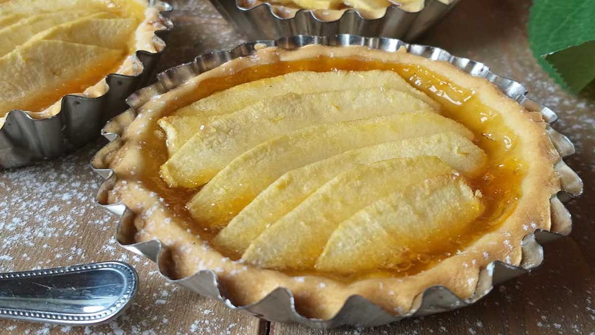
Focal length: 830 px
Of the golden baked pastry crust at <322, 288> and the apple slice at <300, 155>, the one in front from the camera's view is the golden baked pastry crust.
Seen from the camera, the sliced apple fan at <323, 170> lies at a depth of 20.5 centimetres.
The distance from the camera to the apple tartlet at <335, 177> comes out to 20.1 centimetres.
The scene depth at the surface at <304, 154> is 21.2 centimetres.
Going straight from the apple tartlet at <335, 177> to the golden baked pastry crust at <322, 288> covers 3.0 centimetres.
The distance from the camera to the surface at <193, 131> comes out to 21.9 centimetres.
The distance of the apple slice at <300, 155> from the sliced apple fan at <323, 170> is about 0.9 centimetres.
